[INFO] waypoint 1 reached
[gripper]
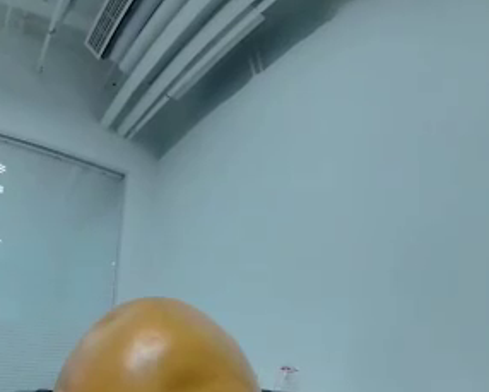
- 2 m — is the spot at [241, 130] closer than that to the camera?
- Yes.
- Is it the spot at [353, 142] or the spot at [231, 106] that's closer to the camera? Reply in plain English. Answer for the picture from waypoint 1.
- The spot at [353, 142].
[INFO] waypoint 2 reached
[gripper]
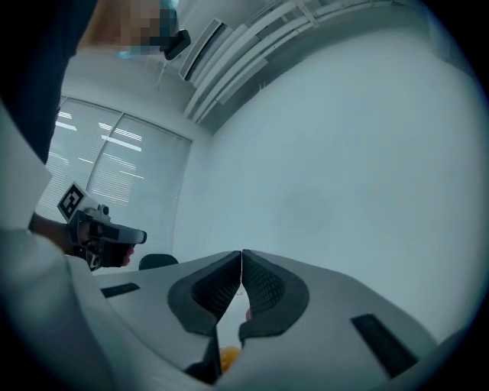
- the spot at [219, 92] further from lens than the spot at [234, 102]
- No.
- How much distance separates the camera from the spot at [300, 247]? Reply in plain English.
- It's roughly 0.49 m from the lens.
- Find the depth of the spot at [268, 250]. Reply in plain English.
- Around 0.60 m.
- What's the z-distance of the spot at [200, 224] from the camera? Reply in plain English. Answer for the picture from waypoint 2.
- Estimated at 1.30 m.
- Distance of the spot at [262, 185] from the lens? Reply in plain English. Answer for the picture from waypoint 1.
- Its depth is about 1.39 m.
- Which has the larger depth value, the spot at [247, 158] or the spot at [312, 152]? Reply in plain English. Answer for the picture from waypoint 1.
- The spot at [247, 158] is the more distant one.
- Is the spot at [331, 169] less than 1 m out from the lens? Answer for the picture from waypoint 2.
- Yes.
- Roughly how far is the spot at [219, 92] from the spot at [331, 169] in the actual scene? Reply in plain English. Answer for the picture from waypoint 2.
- Close to 1.62 m.
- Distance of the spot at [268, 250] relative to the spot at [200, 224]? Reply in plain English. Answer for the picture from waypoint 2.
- Roughly 0.97 m in a straight line.
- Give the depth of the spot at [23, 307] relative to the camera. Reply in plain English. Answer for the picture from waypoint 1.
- 1.01 m.
